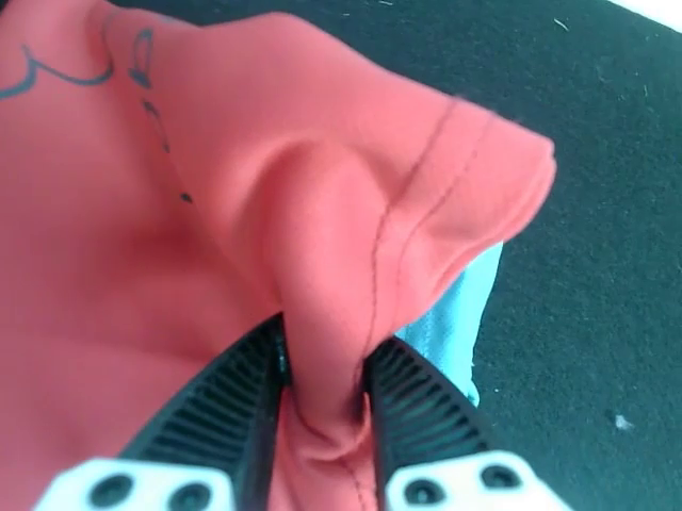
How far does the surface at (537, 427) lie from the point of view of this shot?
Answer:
About 21.5 centimetres.
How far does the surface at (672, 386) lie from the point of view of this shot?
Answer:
About 24.8 centimetres.
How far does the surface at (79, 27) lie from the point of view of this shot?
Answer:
About 16.5 centimetres.
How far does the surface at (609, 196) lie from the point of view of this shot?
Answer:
About 24.9 centimetres.
